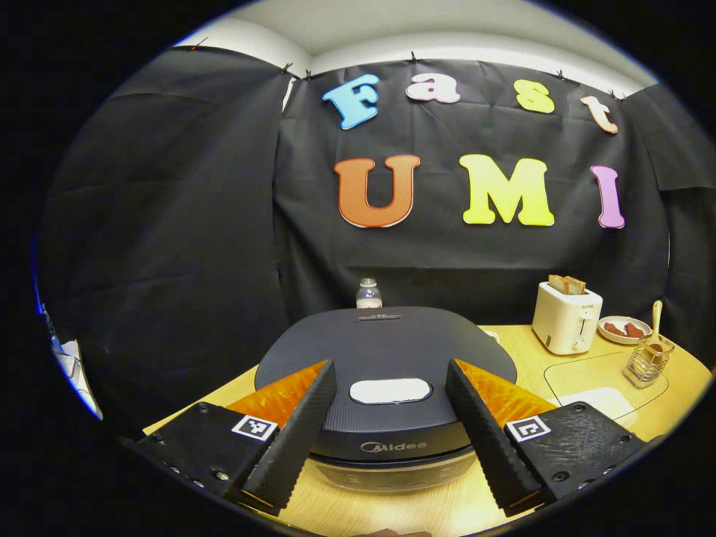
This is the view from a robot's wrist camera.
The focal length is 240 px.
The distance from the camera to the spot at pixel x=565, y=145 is 53.0 cm.
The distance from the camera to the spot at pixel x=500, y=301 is 70.4 cm.
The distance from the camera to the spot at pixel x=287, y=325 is 89.6 cm.
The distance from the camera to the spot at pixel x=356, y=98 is 76.9 cm.
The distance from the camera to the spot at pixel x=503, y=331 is 56.0 cm.
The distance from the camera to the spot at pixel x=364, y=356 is 18.5 cm.
